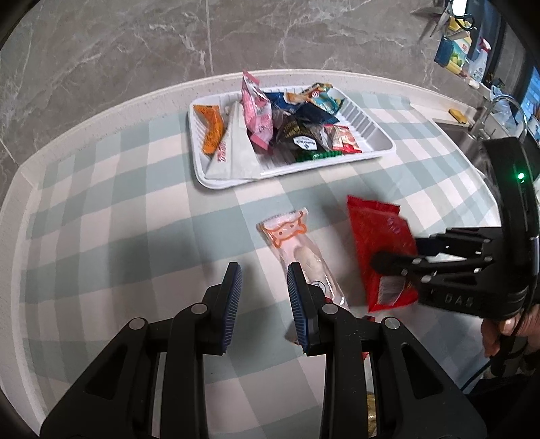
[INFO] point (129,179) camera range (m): 0.24
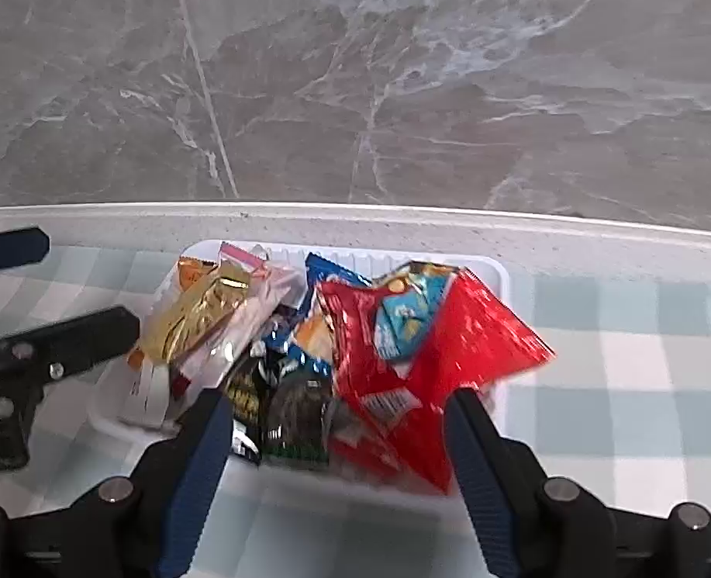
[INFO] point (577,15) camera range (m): 0.24
